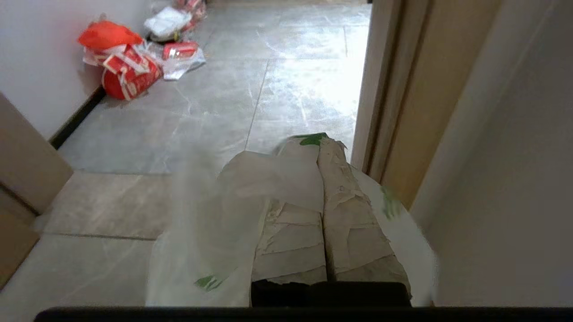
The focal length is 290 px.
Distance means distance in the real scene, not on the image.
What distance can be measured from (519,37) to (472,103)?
3.84 inches

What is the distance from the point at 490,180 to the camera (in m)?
0.435

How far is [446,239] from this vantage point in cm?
57.6

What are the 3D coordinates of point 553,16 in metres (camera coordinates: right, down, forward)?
(0.298, -0.164, 0.324)

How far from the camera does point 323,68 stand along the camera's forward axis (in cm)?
145.6

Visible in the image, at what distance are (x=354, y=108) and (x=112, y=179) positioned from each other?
963mm

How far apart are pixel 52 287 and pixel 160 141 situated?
1.883ft

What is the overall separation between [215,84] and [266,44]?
0.453 metres

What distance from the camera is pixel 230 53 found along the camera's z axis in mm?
1619

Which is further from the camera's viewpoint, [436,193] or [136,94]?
[136,94]

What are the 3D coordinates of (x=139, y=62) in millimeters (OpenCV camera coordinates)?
(-662, -449, 1293)

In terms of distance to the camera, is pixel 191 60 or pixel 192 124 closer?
pixel 192 124

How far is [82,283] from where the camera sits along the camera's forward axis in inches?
30.51

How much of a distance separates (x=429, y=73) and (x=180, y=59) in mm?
1388

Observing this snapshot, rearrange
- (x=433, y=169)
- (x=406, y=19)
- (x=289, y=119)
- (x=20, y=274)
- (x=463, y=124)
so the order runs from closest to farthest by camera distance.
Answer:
(x=406, y=19) < (x=463, y=124) < (x=433, y=169) < (x=20, y=274) < (x=289, y=119)

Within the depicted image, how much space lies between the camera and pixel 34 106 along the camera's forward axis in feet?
3.516

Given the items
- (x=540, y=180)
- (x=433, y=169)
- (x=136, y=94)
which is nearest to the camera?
(x=540, y=180)

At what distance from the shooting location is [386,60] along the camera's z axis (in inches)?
17.98

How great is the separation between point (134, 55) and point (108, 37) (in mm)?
116

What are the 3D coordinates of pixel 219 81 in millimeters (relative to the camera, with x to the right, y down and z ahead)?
(-336, -400, 1426)

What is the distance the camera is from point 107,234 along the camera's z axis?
87.3 centimetres

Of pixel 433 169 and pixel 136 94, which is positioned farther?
pixel 136 94

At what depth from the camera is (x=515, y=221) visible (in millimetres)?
382
